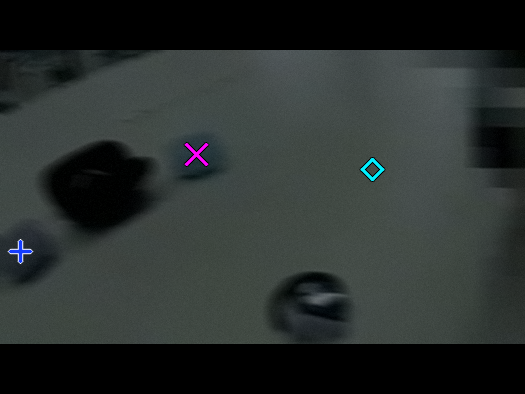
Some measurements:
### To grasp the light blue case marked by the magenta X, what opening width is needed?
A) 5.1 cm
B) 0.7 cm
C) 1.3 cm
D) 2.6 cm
A

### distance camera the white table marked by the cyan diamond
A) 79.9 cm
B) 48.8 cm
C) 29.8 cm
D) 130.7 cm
C

